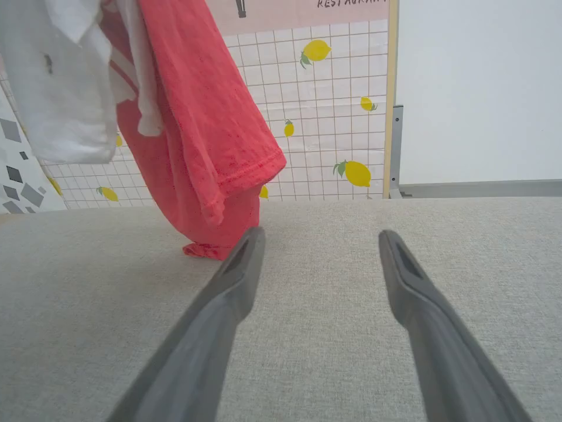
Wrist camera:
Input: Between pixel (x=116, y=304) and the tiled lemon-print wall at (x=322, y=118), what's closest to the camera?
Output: Pixel (x=116, y=304).
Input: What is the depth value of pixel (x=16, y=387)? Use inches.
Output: ~8.4 in.
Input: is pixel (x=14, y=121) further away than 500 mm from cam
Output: Yes.
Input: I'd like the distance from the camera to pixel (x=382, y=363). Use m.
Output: ~0.189 m.
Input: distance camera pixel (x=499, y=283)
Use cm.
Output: ~23.2 cm.
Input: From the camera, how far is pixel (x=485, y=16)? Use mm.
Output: ~696 mm.
